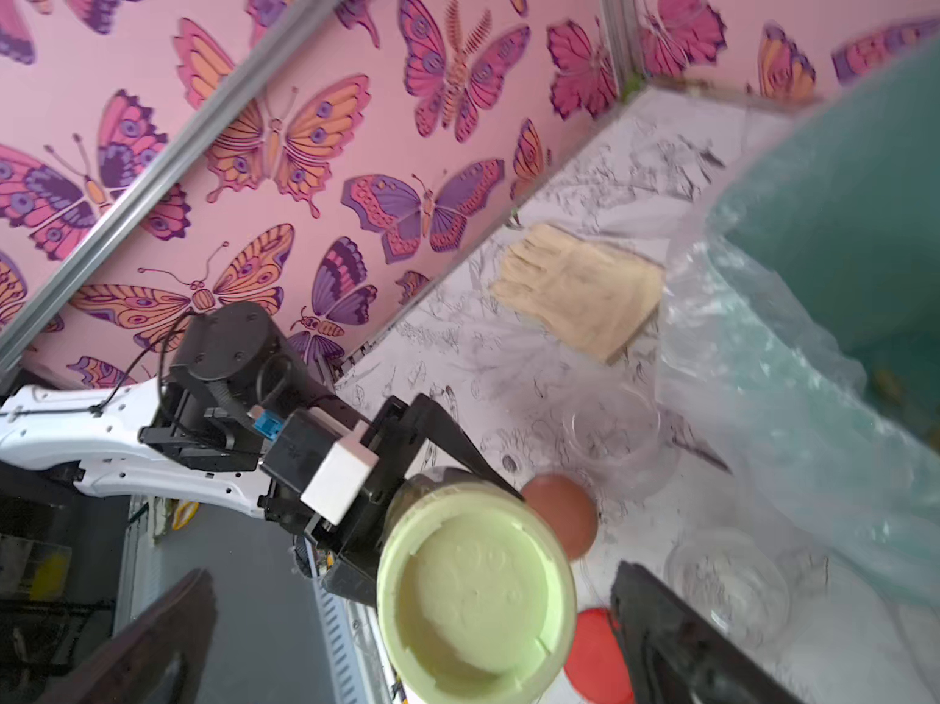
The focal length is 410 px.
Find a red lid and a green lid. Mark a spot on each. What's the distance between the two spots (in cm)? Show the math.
Red lid: pixel (595, 665), depth: about 34.4 cm
Green lid: pixel (478, 597), depth: about 17.7 cm
Difference in the image plane: about 19.0 cm
Depth difference = 34.4 - 17.7 = 16.7 cm
Total distance = sqrt(difference in the image plane^2 + depth difference^2) = sqrt(19.0^2 + 16.7^2) = 25.3 cm
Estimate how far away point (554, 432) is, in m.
0.49
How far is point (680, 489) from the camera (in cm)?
39.3
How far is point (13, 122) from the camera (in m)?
0.47
